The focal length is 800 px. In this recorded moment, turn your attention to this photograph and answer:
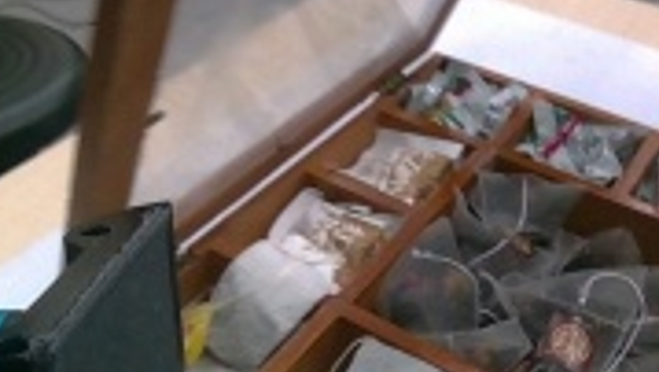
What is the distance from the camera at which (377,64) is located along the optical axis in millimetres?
384

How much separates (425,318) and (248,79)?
4.25 inches

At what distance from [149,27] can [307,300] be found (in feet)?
0.44

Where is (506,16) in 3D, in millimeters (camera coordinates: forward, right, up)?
(609, 135, 127)

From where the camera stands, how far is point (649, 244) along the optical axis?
0.34 meters

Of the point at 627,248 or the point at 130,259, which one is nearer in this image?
the point at 130,259

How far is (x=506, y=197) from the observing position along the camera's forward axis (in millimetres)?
349

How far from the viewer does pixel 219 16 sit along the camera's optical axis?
0.732 feet

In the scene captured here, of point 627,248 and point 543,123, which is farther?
point 543,123

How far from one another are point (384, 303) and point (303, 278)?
0.03 metres

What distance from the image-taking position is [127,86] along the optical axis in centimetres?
20.1

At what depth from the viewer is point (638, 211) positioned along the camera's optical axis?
34.2 centimetres

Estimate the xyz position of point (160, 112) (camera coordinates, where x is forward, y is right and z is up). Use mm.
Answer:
(228, -47, 20)

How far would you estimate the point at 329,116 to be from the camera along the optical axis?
37.5 centimetres

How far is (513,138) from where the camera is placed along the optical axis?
1.276ft

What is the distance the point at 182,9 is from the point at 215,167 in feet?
0.33

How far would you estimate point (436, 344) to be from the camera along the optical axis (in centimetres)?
28.2

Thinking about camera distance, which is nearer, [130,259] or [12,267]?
[130,259]

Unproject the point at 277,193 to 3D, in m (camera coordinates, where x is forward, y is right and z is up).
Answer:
(0.346, -0.022, -0.004)

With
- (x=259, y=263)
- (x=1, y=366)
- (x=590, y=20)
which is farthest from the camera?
(x=590, y=20)

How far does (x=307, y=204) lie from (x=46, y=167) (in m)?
0.19

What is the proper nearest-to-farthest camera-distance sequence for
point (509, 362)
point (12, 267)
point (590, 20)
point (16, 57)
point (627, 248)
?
point (509, 362), point (627, 248), point (12, 267), point (590, 20), point (16, 57)

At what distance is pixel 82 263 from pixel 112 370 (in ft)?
0.04
